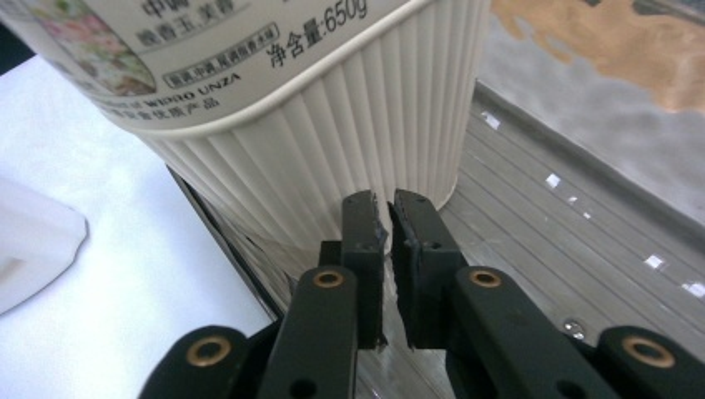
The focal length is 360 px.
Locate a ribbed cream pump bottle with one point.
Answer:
(333, 140)

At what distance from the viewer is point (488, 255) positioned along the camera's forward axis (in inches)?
6.29

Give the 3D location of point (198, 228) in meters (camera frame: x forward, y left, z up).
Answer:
(0.192, 0.081, -0.016)

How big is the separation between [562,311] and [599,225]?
43mm

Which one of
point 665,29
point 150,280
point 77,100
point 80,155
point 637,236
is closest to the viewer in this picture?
point 665,29

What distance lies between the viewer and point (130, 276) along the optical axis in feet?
0.609

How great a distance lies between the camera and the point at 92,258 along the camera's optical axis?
194mm

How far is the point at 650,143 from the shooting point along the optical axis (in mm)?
147

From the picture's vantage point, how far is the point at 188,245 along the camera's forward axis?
0.618 feet

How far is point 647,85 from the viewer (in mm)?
134

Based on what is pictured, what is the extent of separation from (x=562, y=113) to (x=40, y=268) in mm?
269

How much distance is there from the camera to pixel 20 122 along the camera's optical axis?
0.255 metres

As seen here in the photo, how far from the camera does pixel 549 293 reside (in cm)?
14.9

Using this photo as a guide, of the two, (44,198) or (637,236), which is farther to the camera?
(44,198)

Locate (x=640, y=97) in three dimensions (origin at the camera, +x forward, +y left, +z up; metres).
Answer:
(0.139, -0.112, 0.039)

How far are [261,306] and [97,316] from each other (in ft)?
0.282

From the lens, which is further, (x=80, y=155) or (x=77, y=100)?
(x=77, y=100)

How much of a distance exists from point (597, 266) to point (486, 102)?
0.322ft
